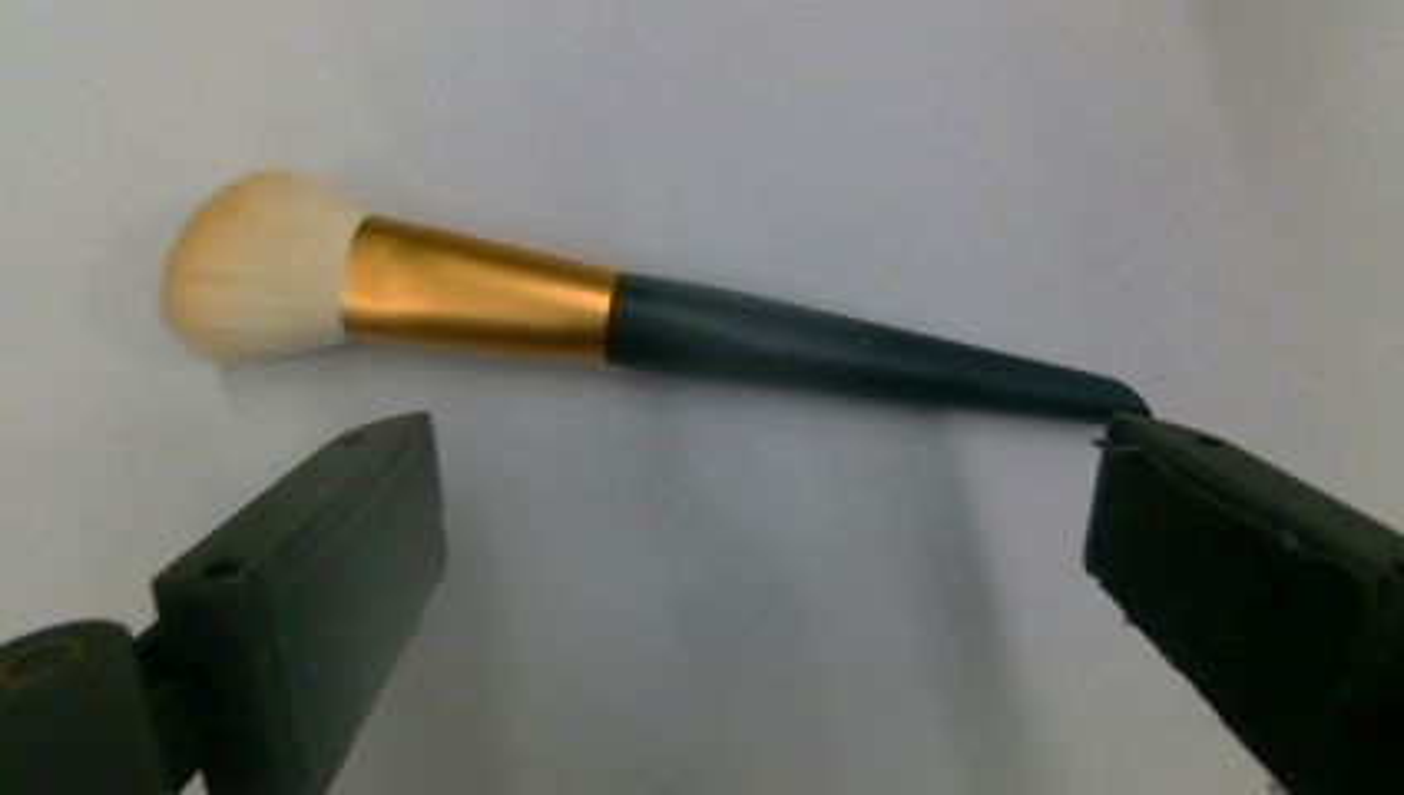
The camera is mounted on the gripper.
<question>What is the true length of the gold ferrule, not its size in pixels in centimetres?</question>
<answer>4.5 cm</answer>
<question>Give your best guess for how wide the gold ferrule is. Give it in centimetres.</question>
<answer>1.9 cm</answer>
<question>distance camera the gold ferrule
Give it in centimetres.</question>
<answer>12.4 cm</answer>
